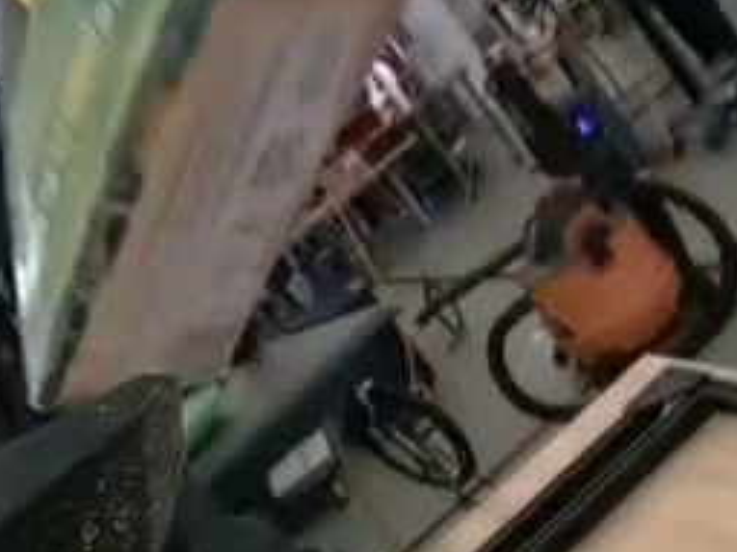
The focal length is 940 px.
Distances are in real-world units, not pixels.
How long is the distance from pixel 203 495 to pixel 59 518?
2.189 ft

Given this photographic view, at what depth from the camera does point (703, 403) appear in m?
0.758

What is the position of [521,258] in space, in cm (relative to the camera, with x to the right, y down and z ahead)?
(56.5, -6.4, 342.5)

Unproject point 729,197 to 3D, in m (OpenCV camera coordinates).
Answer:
(1.639, -0.353, 4.170)

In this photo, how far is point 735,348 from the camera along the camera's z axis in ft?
9.794

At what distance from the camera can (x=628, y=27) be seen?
5155mm

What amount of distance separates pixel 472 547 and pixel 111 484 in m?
0.774

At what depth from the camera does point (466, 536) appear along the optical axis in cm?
85.4

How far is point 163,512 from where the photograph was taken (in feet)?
0.341

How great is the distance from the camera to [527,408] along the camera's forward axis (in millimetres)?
3206

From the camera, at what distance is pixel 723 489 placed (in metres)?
0.665

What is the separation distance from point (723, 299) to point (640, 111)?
2.272 m

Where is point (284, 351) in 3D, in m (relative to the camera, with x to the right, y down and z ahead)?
(-0.125, 0.114, 1.431)

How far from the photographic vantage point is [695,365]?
0.820 m

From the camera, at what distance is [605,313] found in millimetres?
3195
